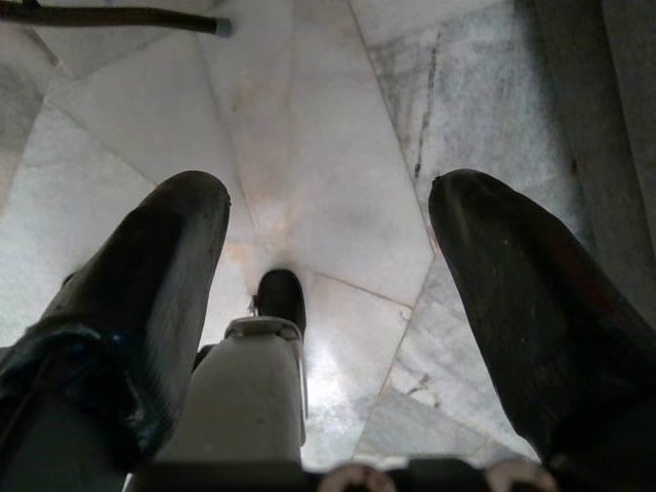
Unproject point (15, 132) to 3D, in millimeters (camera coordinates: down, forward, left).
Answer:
(-161, 609, 465)

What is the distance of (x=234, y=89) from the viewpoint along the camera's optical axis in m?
0.619

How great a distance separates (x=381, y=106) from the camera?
0.634 m

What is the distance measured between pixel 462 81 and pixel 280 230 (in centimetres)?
36.4

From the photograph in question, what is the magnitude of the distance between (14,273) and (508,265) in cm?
75.5

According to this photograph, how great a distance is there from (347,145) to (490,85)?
0.794 feet

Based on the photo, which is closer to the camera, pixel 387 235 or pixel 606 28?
pixel 606 28

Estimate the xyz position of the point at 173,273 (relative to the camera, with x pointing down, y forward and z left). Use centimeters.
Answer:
(0.5, 6.4, 2.4)

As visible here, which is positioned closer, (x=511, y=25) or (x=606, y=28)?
(x=606, y=28)

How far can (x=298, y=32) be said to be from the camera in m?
0.616

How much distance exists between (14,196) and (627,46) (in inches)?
31.60

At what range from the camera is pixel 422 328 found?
2.171 ft

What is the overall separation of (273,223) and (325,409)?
31.1 cm

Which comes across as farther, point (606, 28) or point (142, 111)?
point (142, 111)

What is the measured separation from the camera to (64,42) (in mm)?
602

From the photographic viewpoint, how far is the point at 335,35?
620 millimetres

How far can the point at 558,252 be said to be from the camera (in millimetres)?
64

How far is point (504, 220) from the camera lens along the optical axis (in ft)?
0.238

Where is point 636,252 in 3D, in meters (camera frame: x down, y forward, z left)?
(0.014, 0.509, -0.379)

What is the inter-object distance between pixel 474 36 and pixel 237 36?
0.360 meters

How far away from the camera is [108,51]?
1.985 ft
